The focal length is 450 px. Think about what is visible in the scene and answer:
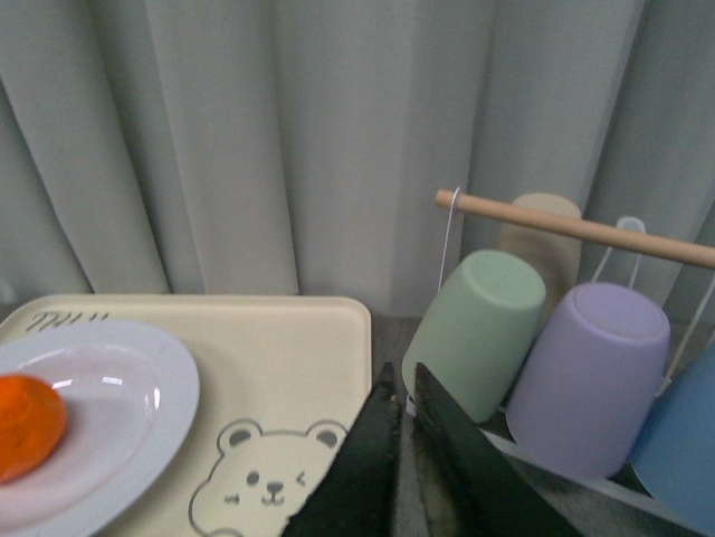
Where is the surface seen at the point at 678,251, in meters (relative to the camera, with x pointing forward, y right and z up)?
(0.279, 0.203, 0.014)

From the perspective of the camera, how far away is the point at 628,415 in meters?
0.244

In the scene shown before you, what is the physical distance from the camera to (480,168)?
0.436m

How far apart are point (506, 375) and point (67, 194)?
1.326 feet

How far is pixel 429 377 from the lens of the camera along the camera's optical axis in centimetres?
9.4

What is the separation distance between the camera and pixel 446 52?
343 mm

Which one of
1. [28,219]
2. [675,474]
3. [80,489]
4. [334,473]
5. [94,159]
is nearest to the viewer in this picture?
[334,473]

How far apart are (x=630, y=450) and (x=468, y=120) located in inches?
10.96

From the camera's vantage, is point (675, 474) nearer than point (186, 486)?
Yes

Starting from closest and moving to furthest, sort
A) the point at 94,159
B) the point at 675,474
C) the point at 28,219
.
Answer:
1. the point at 675,474
2. the point at 94,159
3. the point at 28,219

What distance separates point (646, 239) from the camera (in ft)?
0.953

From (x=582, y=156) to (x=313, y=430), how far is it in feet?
1.076

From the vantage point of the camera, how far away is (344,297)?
19.79 inches

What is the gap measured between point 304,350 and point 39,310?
1.026ft

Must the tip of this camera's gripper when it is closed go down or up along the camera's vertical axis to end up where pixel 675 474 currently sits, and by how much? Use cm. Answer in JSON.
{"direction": "down", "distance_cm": 8.9}

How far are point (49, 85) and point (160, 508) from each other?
33.2cm

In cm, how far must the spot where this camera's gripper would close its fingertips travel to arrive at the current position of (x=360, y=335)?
37.0

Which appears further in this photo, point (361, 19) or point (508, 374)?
point (361, 19)

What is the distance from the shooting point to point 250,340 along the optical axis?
46.1 centimetres

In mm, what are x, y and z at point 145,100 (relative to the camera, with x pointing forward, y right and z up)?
(392, -188, 154)

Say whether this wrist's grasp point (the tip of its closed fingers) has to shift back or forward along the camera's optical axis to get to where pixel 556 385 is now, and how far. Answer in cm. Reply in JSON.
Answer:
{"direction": "forward", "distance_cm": 15.1}

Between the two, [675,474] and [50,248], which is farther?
[50,248]

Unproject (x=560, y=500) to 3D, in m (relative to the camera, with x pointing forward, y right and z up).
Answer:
(0.316, 0.145, -0.162)

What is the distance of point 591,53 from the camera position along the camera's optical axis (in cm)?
34.2

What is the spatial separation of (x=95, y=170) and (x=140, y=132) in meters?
0.053

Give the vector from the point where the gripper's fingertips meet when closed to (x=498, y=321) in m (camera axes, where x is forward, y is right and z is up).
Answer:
(0.157, 0.074, -0.005)

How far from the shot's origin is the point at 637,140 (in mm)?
422
